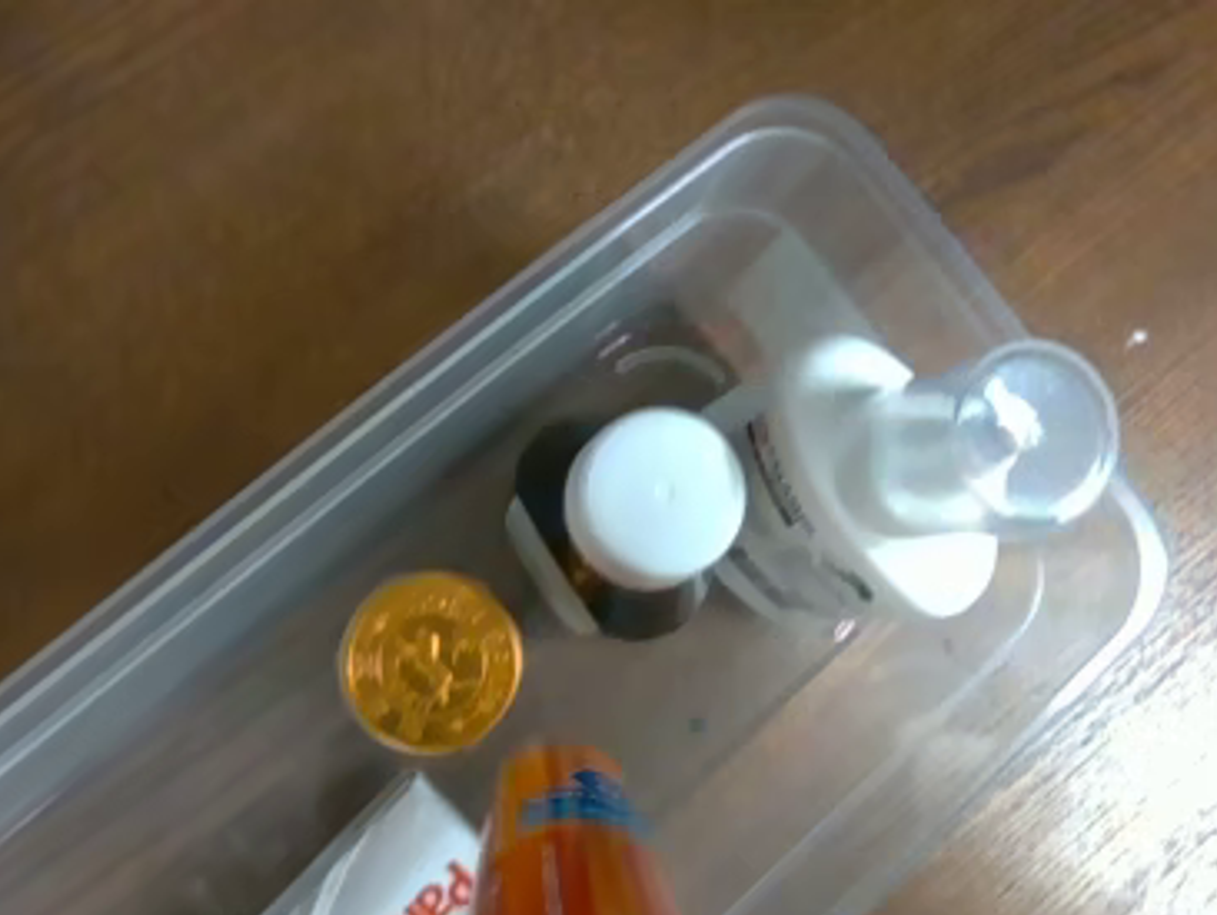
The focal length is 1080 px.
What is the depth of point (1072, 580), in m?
0.24
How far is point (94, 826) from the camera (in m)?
0.28
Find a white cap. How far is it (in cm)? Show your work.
Location: (656, 494)
Edges: (566, 500), (743, 500)
Size in pixels = 743 − 566 = 177 px
Real size ≈ 3.0 cm
Distance = focal length × real size / size in pixels = 1080 × 3.0 / 177 = 18.3 cm
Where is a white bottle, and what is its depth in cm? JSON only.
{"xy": [912, 467], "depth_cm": 18.6}
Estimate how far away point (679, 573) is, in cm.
18.6
